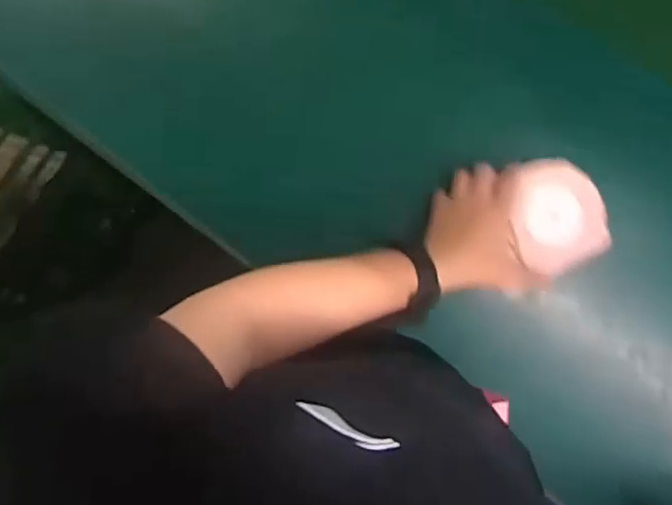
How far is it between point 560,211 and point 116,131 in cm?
63.8

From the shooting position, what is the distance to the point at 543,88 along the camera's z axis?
802 millimetres

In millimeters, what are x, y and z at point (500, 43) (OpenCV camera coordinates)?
(236, -299, 829)

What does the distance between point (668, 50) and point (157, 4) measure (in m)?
0.688

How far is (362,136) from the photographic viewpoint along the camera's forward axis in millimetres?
960

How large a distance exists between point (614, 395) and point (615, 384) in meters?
0.013

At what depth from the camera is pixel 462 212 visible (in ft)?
2.001

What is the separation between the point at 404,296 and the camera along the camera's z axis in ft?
1.723

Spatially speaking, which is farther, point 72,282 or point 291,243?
point 72,282

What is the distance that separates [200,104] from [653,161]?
646mm

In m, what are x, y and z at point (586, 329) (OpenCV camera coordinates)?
(0.287, 0.084, 0.694)

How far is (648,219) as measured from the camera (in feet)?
2.329

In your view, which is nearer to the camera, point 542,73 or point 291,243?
point 542,73

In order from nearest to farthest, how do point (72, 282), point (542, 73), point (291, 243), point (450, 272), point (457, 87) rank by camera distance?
point (450, 272) → point (542, 73) → point (457, 87) → point (291, 243) → point (72, 282)

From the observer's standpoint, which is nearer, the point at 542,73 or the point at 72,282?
the point at 542,73

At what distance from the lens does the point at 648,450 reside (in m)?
0.675

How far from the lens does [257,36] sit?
92.1cm

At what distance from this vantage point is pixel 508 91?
2.753 feet

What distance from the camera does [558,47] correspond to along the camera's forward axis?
0.776m

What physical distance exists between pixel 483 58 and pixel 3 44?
0.639 m

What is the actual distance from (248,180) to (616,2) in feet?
1.948

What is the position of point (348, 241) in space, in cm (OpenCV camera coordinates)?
(2.4, -2.2, 99.0)

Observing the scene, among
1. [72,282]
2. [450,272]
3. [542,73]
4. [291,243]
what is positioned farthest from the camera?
[72,282]
